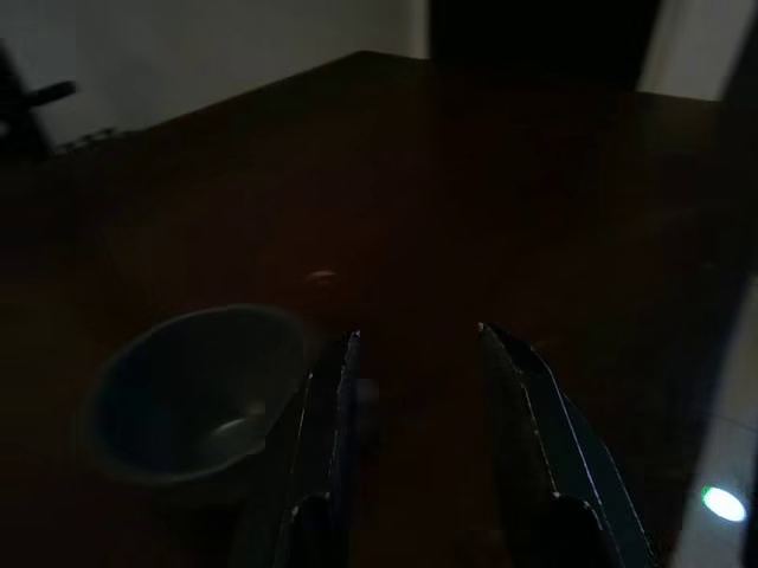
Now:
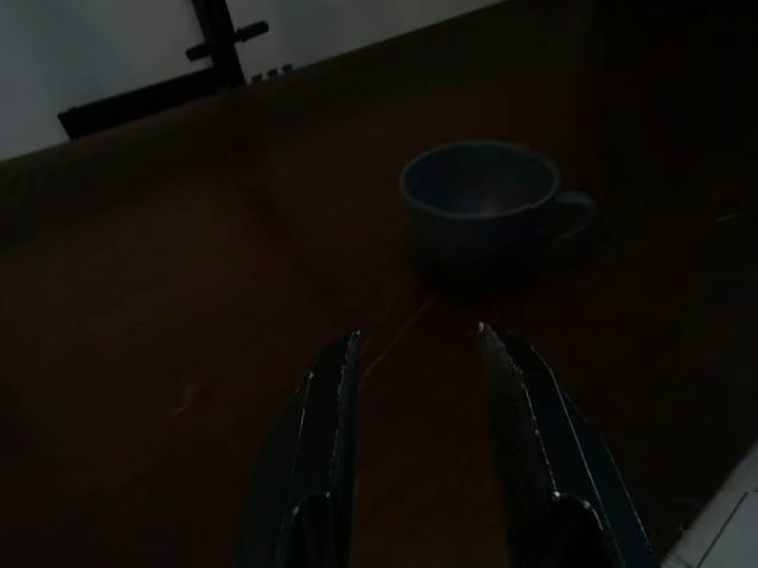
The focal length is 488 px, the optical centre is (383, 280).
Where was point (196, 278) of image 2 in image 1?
out of view
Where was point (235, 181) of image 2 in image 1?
out of view
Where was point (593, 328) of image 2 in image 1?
out of view
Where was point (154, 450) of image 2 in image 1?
out of view
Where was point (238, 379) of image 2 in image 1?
out of view
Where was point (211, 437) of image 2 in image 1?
out of view
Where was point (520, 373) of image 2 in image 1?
on the gripper
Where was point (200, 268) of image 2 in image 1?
out of view
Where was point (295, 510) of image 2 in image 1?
on the gripper
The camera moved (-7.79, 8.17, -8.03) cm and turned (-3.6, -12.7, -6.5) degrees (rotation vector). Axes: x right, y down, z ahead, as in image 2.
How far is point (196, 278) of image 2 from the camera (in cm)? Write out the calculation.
In image 1: out of view, so can't triangulate
Depth ≈ 33.4 cm
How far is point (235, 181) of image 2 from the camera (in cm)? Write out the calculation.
In image 1: out of view, so can't triangulate
Depth ≈ 44.2 cm
